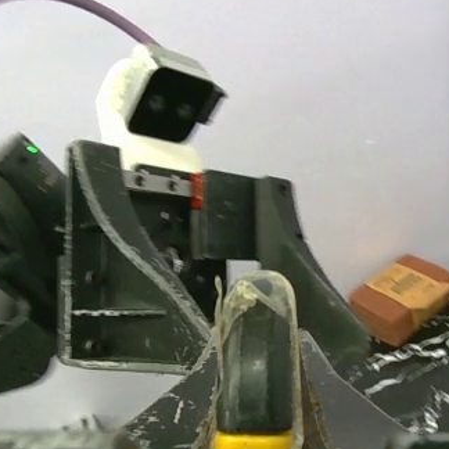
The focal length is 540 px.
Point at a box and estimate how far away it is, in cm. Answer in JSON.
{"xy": [412, 290], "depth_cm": 85.5}
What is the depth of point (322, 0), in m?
0.688
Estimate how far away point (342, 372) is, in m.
0.819
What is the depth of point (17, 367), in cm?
34.4
